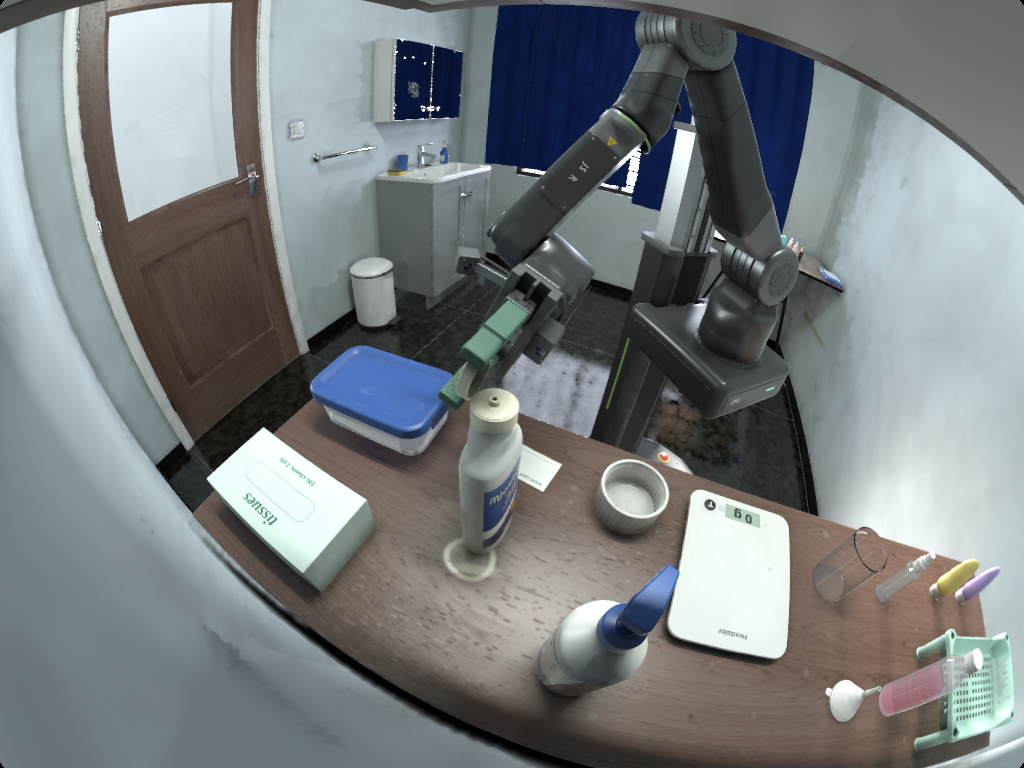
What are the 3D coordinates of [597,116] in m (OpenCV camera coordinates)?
(0.552, -1.726, 2.020)

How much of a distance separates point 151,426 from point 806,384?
3.373 meters

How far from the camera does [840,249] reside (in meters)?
1.610

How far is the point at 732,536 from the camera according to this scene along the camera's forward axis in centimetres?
42.0

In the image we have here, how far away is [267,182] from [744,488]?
255.3 cm

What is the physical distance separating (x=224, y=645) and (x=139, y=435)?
1.817 metres

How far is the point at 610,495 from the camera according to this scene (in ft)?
1.572

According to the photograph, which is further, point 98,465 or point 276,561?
point 276,561

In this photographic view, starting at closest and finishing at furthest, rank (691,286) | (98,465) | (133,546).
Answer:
(133,546), (98,465), (691,286)

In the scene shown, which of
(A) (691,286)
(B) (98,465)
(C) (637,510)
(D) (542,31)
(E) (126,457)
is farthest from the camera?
(D) (542,31)

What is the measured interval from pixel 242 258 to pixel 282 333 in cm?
49.1

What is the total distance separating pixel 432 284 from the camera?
2.255 m

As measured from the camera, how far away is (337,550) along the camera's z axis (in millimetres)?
357

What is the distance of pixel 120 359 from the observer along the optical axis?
0.925m

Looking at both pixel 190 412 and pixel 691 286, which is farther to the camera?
pixel 190 412

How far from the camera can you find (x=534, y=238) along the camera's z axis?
1.368 ft

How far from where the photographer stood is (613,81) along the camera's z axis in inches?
73.05

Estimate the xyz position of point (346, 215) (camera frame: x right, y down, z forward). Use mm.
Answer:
(-931, -948, 1881)

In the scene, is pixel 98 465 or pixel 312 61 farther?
pixel 312 61

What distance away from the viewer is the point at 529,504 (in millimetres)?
471

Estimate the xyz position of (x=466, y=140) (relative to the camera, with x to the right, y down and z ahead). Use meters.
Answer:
(-0.353, -1.887, 2.551)

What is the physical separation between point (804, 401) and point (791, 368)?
404mm

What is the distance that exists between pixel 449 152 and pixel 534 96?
0.778 m
